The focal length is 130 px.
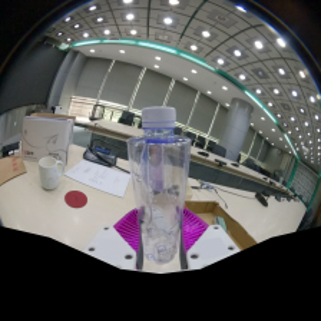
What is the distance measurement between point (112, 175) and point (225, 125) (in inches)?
190.10

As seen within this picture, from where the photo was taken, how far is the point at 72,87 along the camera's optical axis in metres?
3.341

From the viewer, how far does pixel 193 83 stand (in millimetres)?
4345

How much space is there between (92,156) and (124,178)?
250 millimetres

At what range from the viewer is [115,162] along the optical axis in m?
0.695

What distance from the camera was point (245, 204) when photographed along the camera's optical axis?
2.542 ft

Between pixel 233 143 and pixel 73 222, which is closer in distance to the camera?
pixel 73 222

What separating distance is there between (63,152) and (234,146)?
4.786 meters

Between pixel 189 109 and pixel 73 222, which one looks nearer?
pixel 73 222

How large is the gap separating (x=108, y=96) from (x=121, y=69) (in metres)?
1.293

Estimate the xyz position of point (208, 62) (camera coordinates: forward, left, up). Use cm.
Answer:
(239.0, -127.2, 262.7)

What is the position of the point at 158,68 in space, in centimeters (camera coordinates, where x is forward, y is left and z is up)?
(382.7, 11.3, 350.1)

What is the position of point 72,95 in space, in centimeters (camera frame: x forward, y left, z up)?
(362.0, 368.1, 267.0)

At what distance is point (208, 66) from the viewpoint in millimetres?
2607

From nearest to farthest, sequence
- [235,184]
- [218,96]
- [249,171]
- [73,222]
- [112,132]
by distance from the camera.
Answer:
[73,222]
[112,132]
[249,171]
[235,184]
[218,96]

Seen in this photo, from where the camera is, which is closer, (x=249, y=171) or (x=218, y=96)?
(x=249, y=171)

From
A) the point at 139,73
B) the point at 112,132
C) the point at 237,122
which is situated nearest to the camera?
the point at 112,132

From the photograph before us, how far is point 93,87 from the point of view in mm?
3909

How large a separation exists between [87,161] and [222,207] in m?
0.829

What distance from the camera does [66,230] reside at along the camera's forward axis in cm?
22.3

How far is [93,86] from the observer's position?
3.881 metres

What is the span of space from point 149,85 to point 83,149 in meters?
4.878

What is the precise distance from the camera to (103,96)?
422.6 cm
